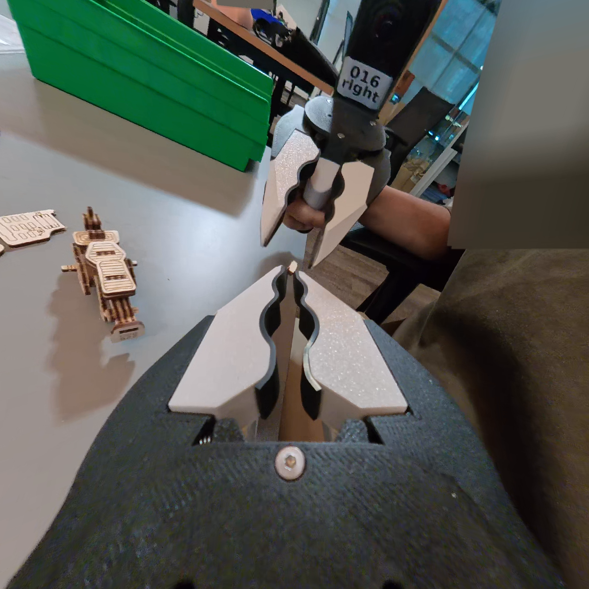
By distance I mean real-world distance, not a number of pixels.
The point at (132, 459) and the point at (550, 535) sit about 20 cm from each other.
Comparing the point at (132, 459) with the point at (297, 99), the object at greater depth is the point at (297, 99).
The distance from the point at (501, 476) to the point at (82, 105) is 55 cm.
From where the picture was taken, the point at (501, 476) is about 16 cm away.
Measured from the camera, the point at (550, 535) is 13 cm away.
Checking the point at (82, 105) against the point at (440, 557), the farther from the camera turns out to be the point at (82, 105).
From where the picture was taken, the point at (342, 320) is about 9 cm away.
The point at (440, 557) and the point at (342, 320) are 6 cm apart.
